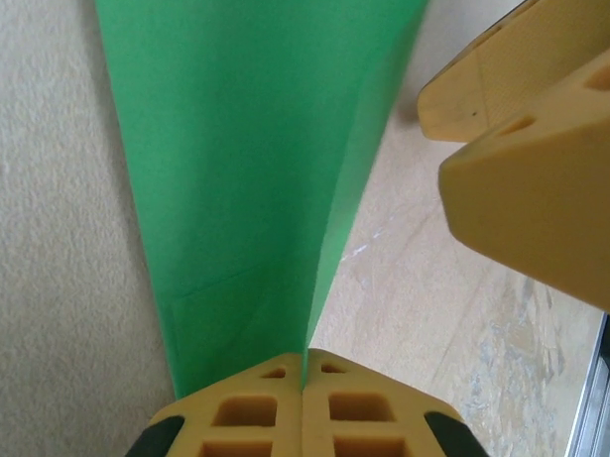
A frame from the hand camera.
Operator: Say whether the sheet @ x=253, y=160 is located less than 4 cm from the camera that shot this.
(A) No (B) Yes
Robot: (A)
Operator: Say whether the spot at pixel x=52, y=412 is located less than 20 cm from the camera that shot this.
(A) No (B) Yes
Robot: (B)
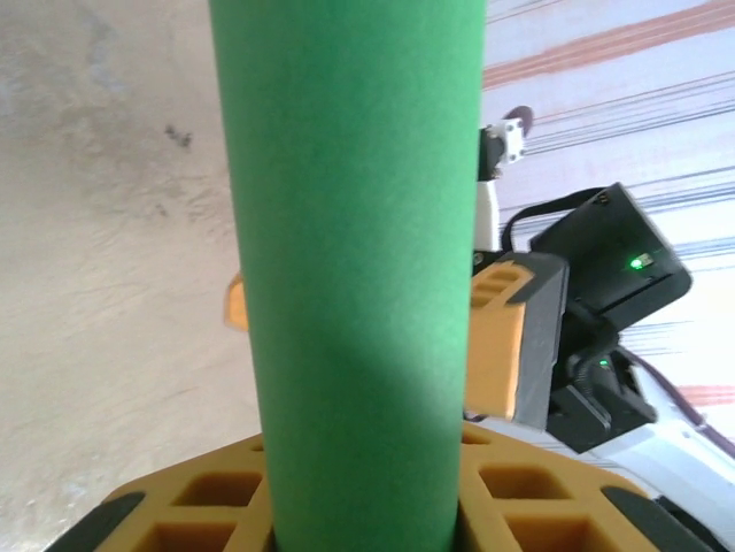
Operator: Say whether the spot at pixel x=190, y=290 is located less than 30 cm from the camera that shot this.
(A) No (B) Yes
Robot: (A)
Operator: Say whether the paper @ x=356, y=265 is located less than 9 cm from the camera that shot this.
(A) No (B) Yes
Robot: (B)
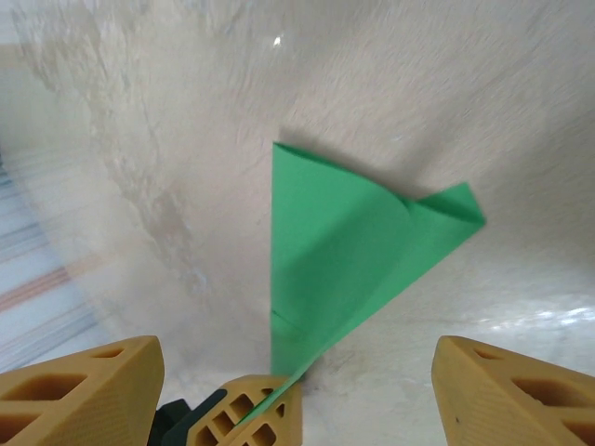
Operator: Say whether the paper @ x=344, y=242 is located less than 8 cm from the camera that shot this.
(A) No (B) Yes
Robot: (A)
Operator: Say whether the spot at pixel x=284, y=423 is located less than 10 cm from the camera that shot this.
(A) Yes (B) No
Robot: (B)
